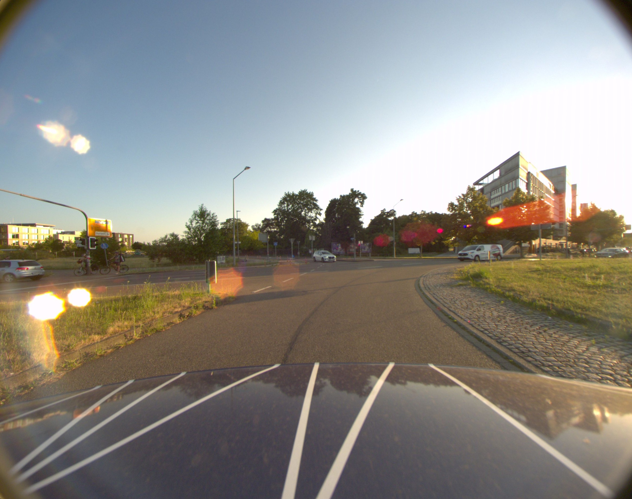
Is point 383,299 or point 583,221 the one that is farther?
point 583,221

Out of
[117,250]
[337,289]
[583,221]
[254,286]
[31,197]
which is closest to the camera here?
[337,289]

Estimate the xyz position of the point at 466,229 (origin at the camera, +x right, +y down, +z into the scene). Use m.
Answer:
(25.80, -3.91, 38.29)

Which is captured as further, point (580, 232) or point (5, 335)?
point (580, 232)

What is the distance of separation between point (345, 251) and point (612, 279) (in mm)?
45110

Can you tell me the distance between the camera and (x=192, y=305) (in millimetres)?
6342

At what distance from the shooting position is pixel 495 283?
8292 millimetres

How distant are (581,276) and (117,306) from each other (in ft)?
55.4

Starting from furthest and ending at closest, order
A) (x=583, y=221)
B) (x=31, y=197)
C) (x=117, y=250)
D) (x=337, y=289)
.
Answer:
(x=583, y=221), (x=117, y=250), (x=31, y=197), (x=337, y=289)

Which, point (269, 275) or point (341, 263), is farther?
point (341, 263)

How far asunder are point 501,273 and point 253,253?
241ft

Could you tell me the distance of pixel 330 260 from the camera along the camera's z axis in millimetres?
29281

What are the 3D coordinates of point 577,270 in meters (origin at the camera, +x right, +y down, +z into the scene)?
(12.62, 0.88, 10.77)

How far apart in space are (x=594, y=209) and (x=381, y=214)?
158 feet

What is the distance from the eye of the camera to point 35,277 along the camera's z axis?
14973mm

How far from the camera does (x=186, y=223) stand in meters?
28.5

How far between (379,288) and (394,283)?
1602 mm

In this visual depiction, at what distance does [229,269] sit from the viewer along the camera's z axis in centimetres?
2159

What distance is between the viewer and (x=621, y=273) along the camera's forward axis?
9.33m

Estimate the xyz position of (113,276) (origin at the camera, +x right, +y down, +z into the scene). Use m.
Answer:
(-16.74, 2.00, 18.28)

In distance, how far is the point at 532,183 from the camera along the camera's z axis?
70.4 meters

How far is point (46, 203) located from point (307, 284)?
759 inches

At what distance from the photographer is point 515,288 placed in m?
7.25
